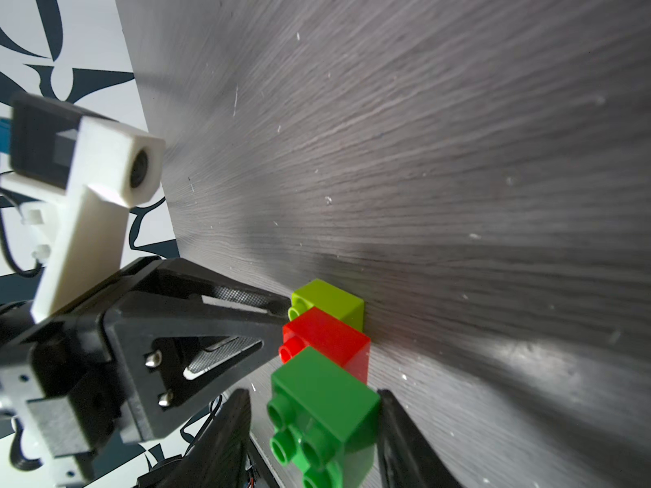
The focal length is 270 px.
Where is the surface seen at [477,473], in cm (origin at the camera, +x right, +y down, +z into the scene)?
(5.7, 8.1, 10.4)

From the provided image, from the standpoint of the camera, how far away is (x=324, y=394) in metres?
0.084

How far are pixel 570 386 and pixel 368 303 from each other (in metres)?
0.073

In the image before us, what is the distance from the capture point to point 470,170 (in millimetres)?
81

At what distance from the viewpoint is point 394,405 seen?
0.084 m

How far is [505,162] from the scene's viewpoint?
0.074 meters

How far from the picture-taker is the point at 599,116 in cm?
5.9

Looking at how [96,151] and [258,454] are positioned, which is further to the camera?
[258,454]

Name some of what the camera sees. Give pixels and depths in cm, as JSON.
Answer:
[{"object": "green brick", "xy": [322, 401], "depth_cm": 8.2}]

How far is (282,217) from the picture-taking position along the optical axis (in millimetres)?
176

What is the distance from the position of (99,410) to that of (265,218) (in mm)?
129

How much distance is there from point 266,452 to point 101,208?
0.350 metres

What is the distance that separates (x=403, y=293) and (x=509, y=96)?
0.069m

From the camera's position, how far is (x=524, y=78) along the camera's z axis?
0.220 feet

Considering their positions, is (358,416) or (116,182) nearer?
(358,416)

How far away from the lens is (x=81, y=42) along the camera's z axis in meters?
0.498

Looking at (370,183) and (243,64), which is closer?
(370,183)

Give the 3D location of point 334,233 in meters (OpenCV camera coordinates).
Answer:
(0.004, -0.005, 0.138)
